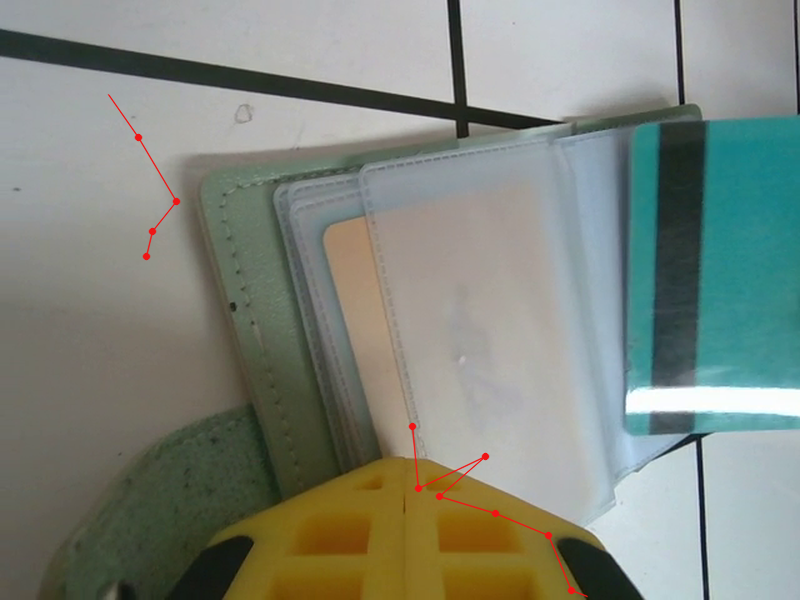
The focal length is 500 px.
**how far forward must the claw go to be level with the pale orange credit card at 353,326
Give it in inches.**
0.4

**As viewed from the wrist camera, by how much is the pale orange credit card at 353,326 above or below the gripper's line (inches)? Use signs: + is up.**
1.1

